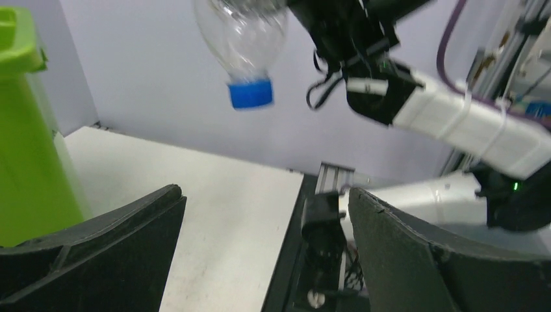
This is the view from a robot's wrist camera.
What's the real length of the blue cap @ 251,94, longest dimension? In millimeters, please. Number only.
28
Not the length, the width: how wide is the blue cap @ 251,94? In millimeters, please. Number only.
16
